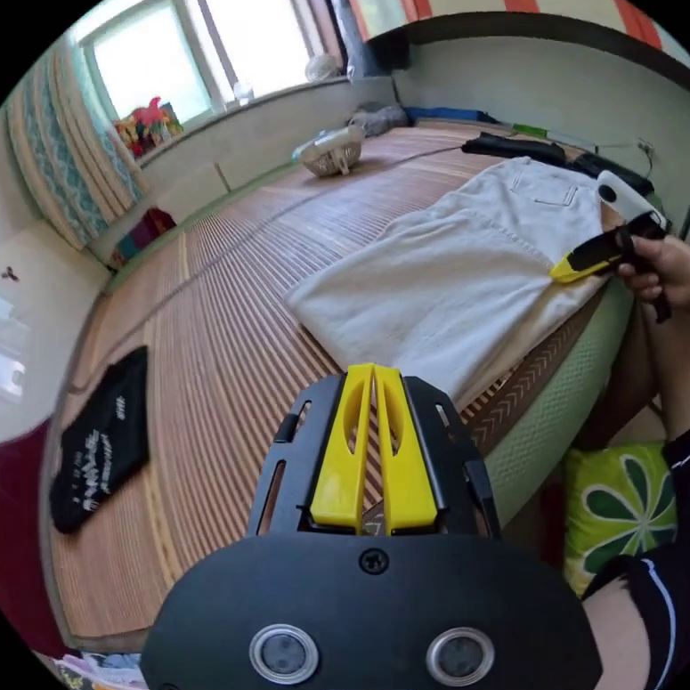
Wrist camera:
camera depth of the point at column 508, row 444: 25.3 cm
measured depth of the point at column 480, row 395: 29.1 cm
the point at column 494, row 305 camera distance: 32.1 cm
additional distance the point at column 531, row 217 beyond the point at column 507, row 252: 8.3 cm
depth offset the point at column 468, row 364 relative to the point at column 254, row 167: -147.9 cm
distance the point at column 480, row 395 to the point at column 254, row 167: 233.8 cm
